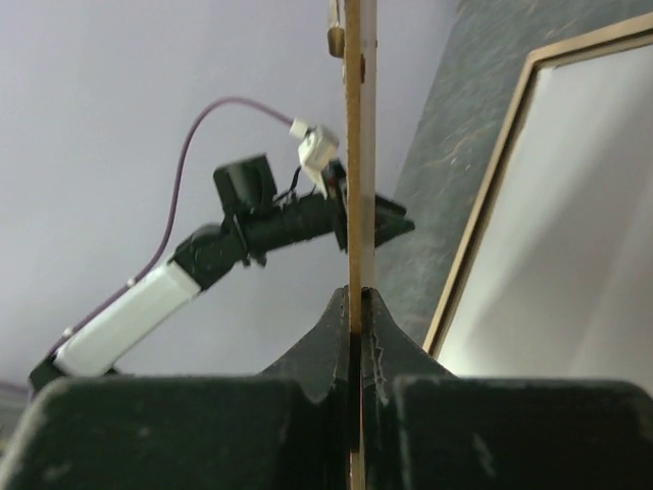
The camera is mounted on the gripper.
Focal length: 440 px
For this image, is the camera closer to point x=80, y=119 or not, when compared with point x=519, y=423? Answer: No
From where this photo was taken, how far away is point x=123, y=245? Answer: 0.844 m
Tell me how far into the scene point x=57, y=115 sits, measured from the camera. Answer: 0.769 m
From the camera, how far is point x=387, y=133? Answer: 0.882 m
